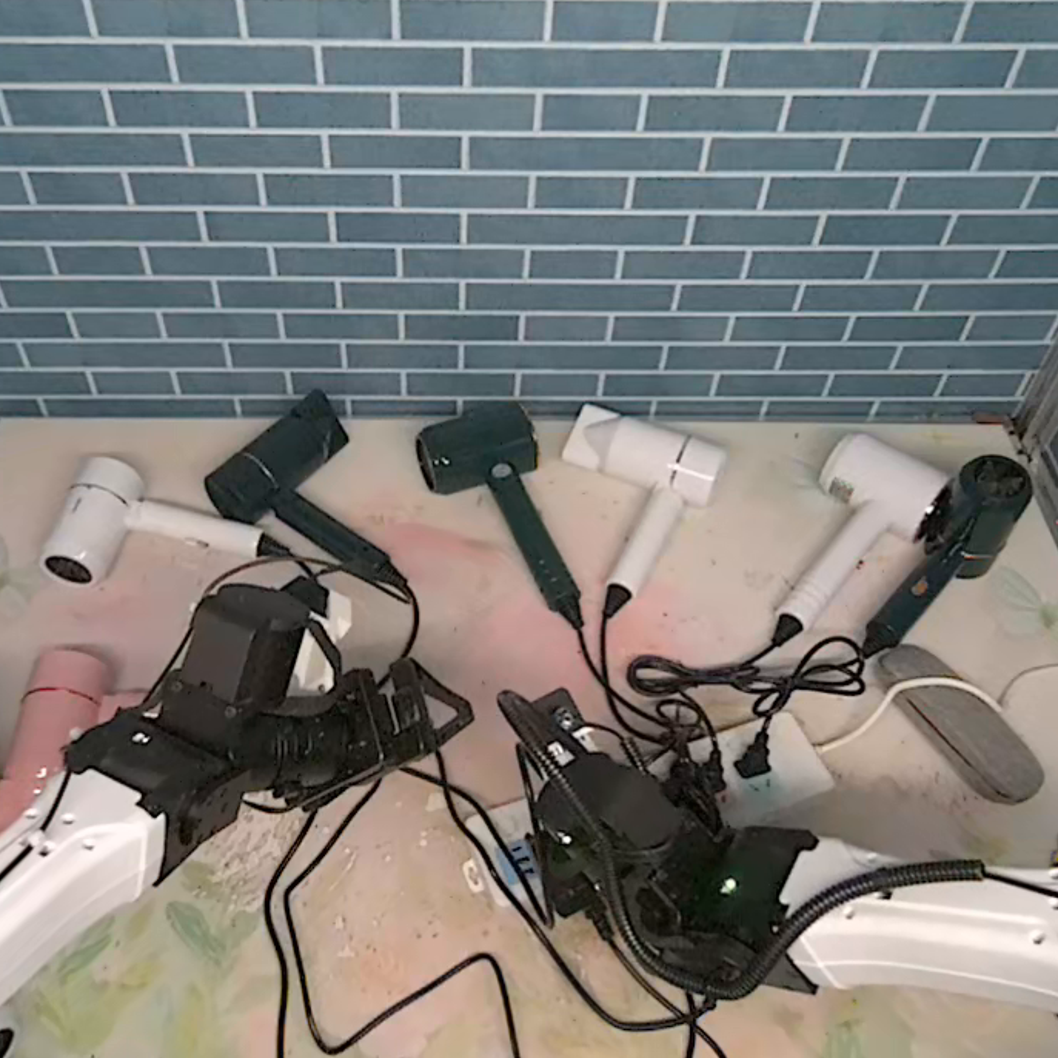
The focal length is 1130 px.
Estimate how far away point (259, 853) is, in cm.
92.5
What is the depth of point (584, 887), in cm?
67.2
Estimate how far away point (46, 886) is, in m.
0.521
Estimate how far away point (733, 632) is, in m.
1.066
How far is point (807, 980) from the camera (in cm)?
60.4
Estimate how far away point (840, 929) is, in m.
0.567
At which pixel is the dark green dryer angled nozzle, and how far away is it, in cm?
(264, 479), 111.4 cm
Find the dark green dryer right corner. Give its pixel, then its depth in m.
(964, 527), 1.068 m
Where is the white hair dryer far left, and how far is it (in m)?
(97, 508), 1.093 m
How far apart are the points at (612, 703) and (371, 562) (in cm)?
26.2
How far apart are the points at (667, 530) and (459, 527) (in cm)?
20.6
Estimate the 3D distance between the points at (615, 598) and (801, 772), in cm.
23.2
